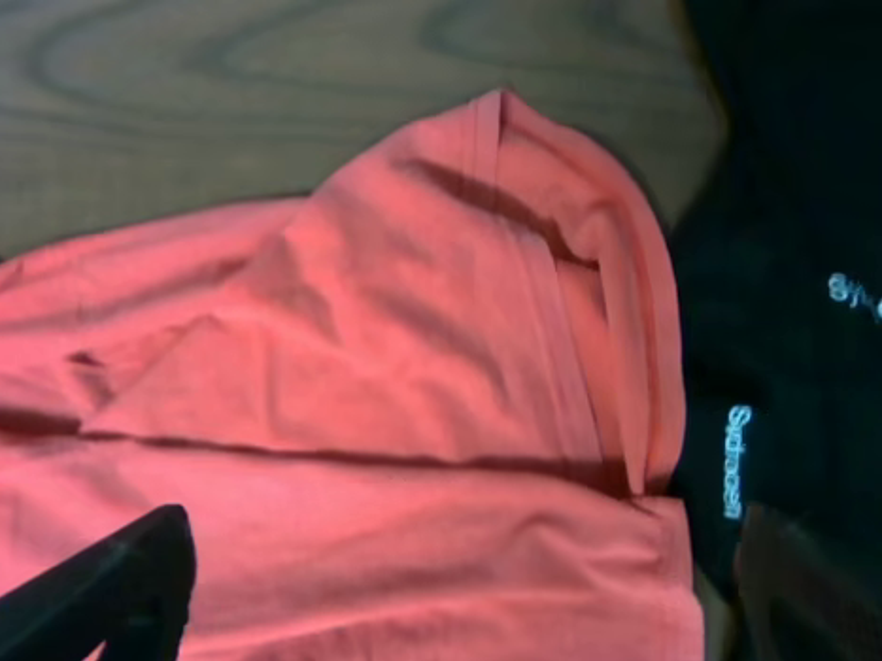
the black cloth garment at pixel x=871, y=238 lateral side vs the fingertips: right
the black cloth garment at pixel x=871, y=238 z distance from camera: 29.2 centimeters
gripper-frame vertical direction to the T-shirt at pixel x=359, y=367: down
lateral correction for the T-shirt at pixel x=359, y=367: left
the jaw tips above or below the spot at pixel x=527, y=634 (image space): above
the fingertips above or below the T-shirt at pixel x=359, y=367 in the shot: below
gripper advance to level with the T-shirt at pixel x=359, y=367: 21.8 centimeters
